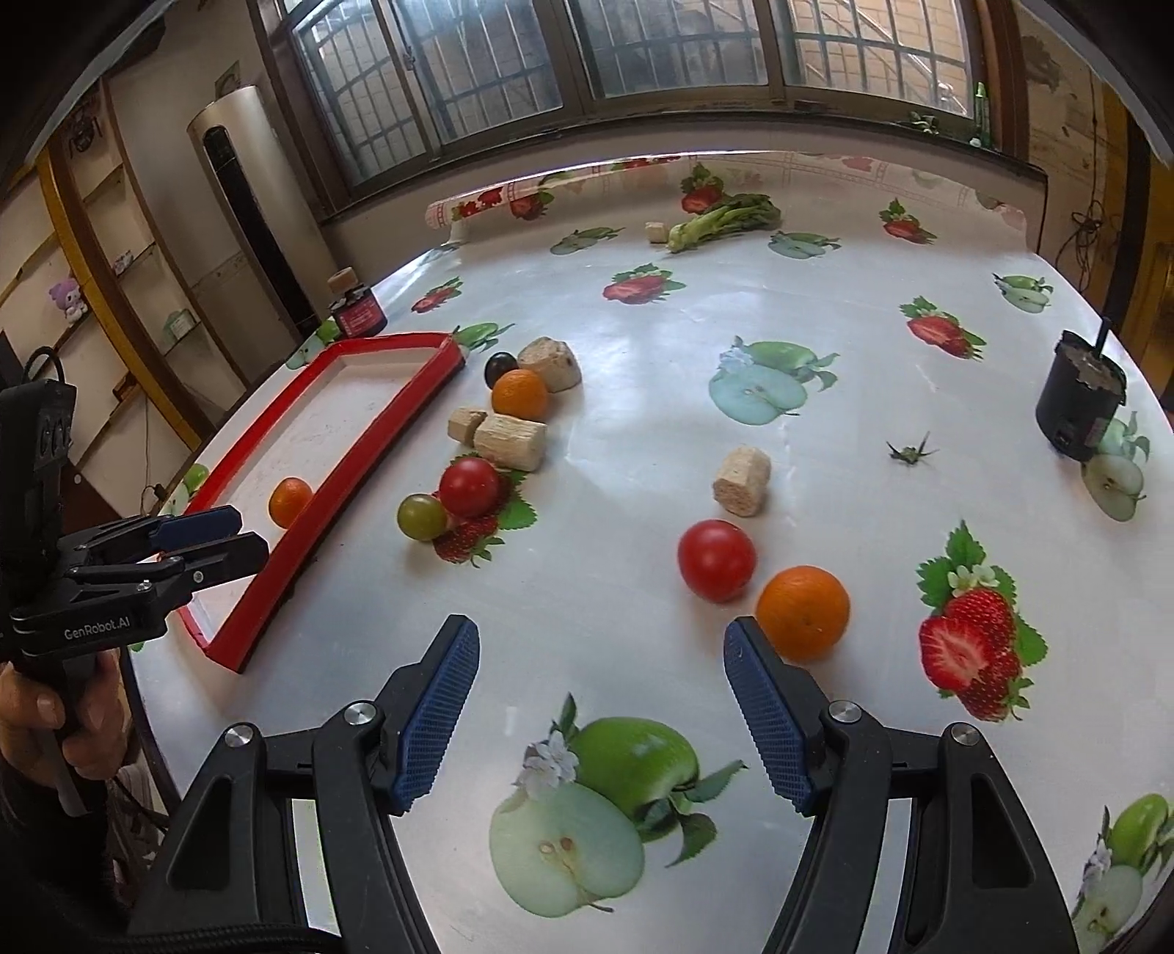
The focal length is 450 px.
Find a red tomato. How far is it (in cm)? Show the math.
Position in the image: (715, 555)
Edge pixels: (687, 530), (743, 586)
Size in pixels = sqrt((743 - 687)^2 + (586 - 530)^2) = 79 px
Actual size ≈ 3.2 cm
Distance from the camera = focal length * actual size / size in pixels = 450 * 3.2 / 79 = 18.2 cm
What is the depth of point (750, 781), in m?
0.135
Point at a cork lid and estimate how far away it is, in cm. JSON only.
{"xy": [344, 279], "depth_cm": 41.3}
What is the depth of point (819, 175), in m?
0.410
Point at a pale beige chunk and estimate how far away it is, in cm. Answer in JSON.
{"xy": [739, 485], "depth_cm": 19.1}
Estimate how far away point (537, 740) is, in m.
0.162
